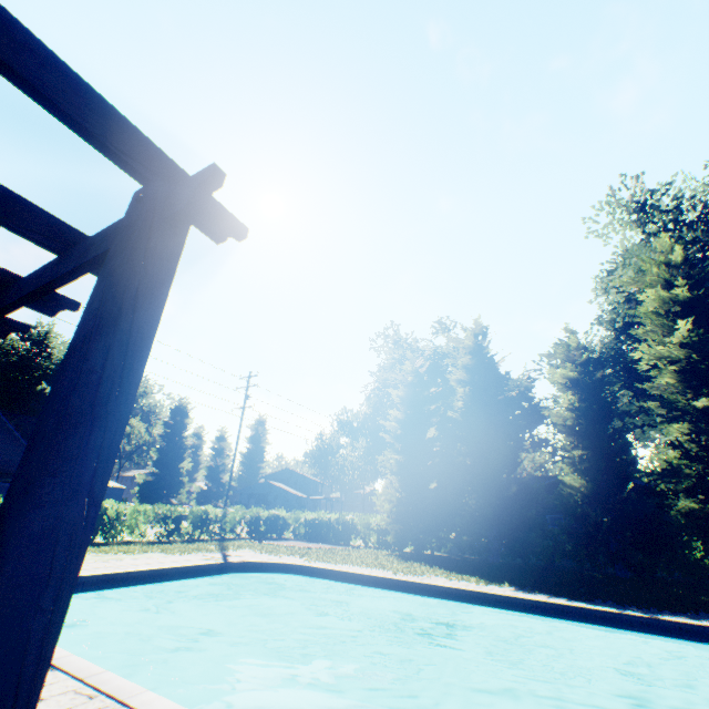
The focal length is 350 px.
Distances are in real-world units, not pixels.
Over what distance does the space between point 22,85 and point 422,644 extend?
14405 mm

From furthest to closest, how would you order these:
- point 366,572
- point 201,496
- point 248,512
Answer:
point 201,496
point 248,512
point 366,572

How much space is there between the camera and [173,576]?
11.7 m

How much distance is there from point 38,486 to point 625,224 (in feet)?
114

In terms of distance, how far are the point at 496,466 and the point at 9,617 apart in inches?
823

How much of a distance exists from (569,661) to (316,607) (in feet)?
26.8

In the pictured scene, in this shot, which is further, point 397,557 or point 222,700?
point 397,557

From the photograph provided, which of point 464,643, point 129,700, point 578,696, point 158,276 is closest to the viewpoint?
point 158,276

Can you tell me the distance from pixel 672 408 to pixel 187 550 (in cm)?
2252

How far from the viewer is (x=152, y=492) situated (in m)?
44.6

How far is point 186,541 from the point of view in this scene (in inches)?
748

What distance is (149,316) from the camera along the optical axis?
1158mm

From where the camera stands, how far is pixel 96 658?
31.5 feet

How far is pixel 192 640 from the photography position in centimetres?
1193

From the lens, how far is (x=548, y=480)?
2547 cm

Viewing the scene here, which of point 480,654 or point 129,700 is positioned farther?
point 480,654

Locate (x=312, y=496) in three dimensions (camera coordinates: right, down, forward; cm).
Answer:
(-793, 2718, 6769)

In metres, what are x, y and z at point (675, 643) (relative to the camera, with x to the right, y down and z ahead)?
(7.75, 6.97, 8.56)

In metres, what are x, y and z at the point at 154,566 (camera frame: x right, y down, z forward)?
(-6.47, 6.86, 11.47)

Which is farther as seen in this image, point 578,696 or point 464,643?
point 464,643

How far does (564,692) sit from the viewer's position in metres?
9.16

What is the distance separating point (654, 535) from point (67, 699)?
19.3m

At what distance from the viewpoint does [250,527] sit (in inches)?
960
